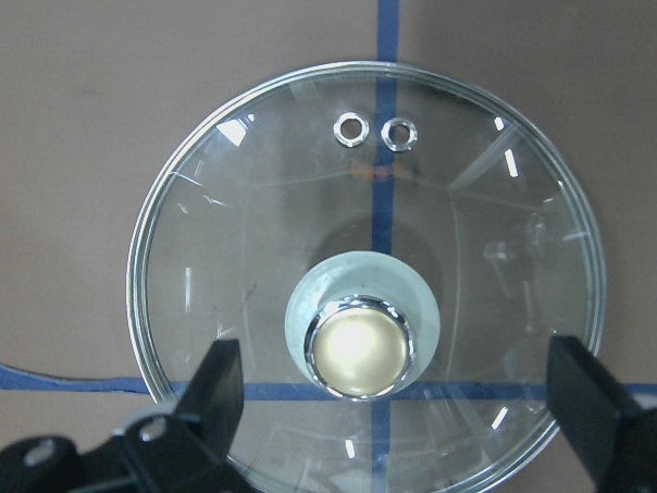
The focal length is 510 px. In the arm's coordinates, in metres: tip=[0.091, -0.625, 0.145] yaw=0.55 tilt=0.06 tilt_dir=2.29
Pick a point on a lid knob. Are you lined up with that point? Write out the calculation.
Lid knob: pixel (360, 344)
Going straight down, the gripper lands at: (390, 316)
Offset right in the picture: about -0.011 m
Offset up in the picture: about -0.011 m
Picture right, in the arm's axes = (cos(yaw), sin(yaw)) = (cos(0.55), sin(0.55)) = (0.853, 0.523)
Picture up, in the arm's axes = (-sin(yaw), cos(yaw)) = (-0.523, 0.853)
Move = offset right * picture right + offset up * picture up = -0.011 * (0.853, 0.523) + (-0.011) * (-0.523, 0.853) = (-0.004, -0.015) m
Target = tip + move = (0.091, -0.625) + (-0.004, -0.015) = (0.087, -0.640) m
Length of the move = sqrt((-0.004)^2 + (-0.015)^2) = 0.016 m
Lined up (within 0.02 m)? 0.016 < 0.02, so yes
